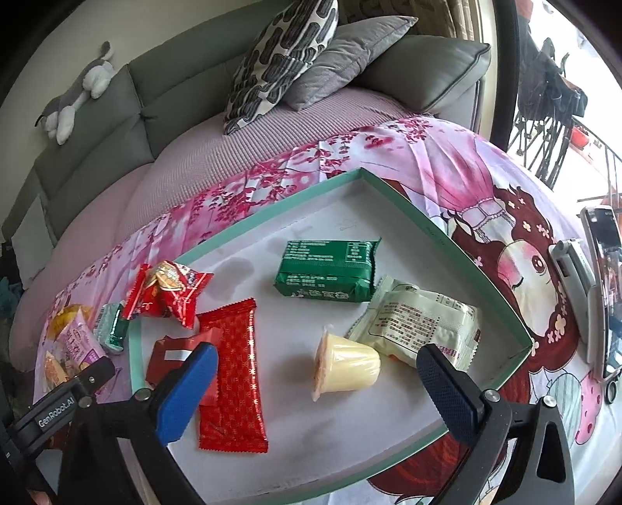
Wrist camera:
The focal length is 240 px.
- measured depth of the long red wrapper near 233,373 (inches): 6.2
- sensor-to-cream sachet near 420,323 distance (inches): 5.6
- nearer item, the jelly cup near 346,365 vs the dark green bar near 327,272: jelly cup
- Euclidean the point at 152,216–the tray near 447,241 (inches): 18.4
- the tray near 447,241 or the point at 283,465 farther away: tray near 447,241
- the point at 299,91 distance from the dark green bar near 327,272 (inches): 17.8
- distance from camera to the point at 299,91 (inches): 15.7
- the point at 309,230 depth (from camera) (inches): 9.2
